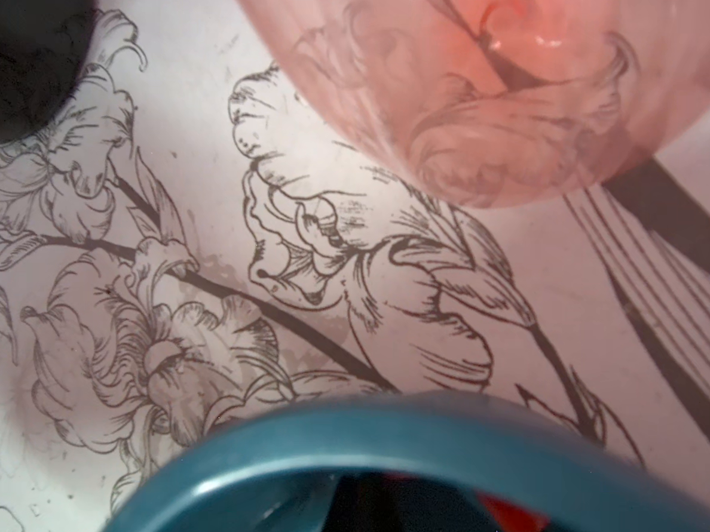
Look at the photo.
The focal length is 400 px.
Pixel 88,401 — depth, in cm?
14.2 centimetres

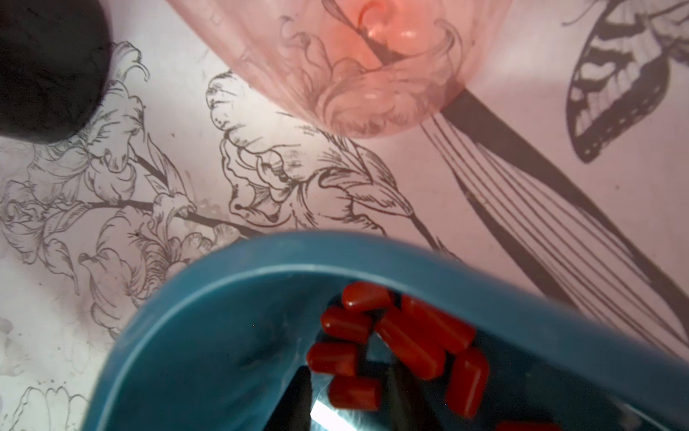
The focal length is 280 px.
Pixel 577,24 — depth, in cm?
8.8 centimetres

